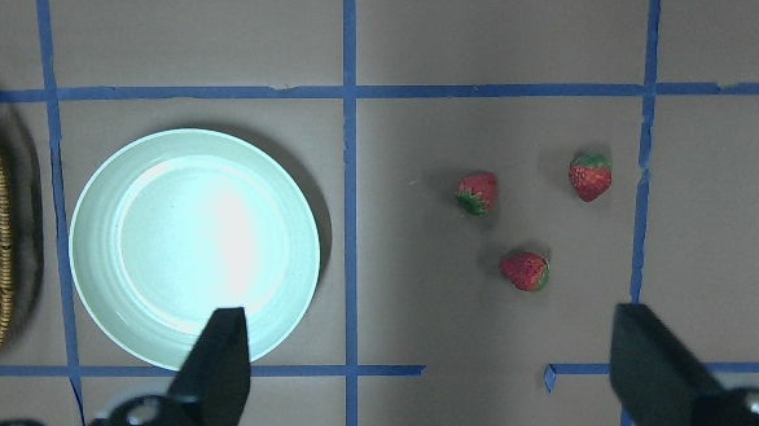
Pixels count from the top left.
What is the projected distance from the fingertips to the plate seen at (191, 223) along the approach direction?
Around 12.6 in to go.
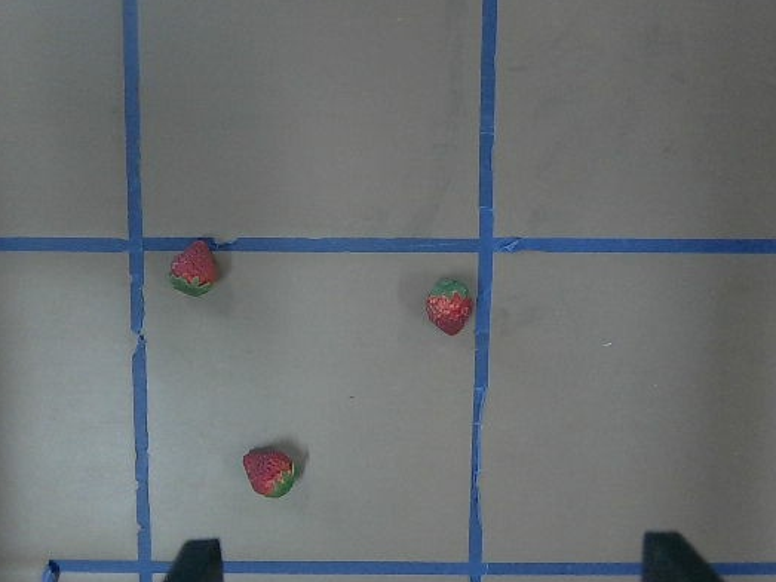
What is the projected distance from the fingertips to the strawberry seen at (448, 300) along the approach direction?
Around 11.7 in to go.
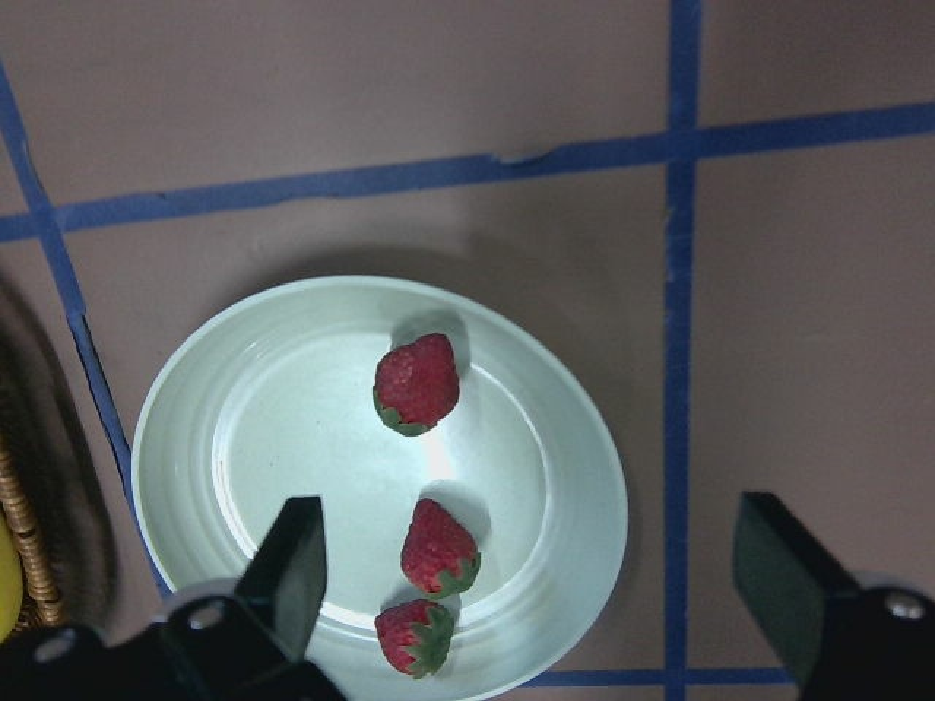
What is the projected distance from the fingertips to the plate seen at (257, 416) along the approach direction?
Around 4.5 in to go.
